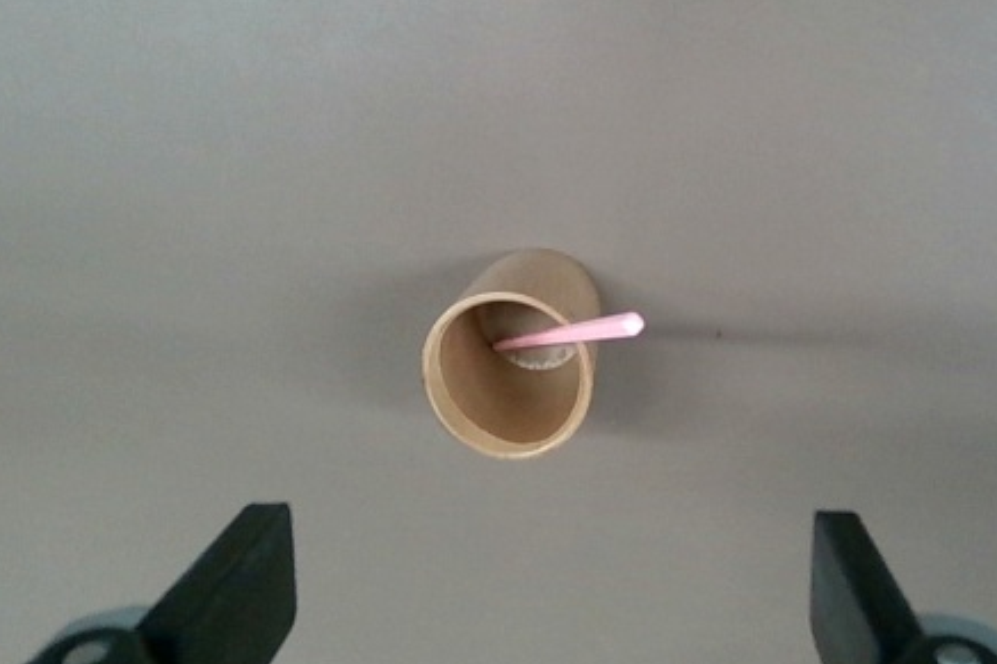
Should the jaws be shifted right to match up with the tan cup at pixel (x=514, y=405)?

no

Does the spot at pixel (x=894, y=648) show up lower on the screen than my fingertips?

yes

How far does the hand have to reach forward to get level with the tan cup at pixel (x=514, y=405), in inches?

roughly 12.1 inches

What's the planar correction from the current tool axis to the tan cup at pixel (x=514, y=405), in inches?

left by 1.7 inches / down by 3.2 inches

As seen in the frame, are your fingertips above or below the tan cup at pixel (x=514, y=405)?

below

